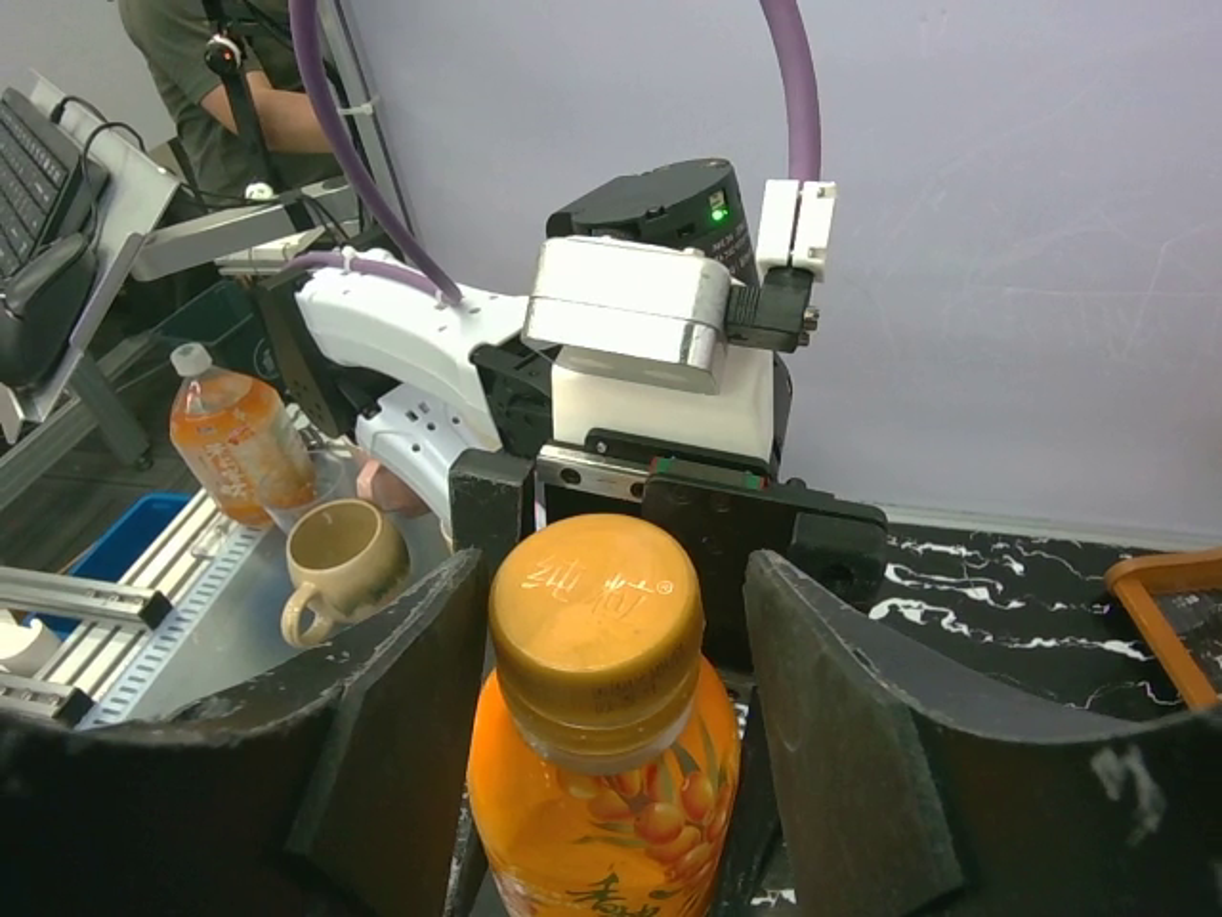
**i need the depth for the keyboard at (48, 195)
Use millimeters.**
502 mm

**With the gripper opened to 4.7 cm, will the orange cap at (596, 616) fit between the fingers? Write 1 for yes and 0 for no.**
1

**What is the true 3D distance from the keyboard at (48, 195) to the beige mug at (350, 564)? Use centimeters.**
33.5 cm

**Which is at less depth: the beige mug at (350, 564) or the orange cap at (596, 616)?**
the orange cap

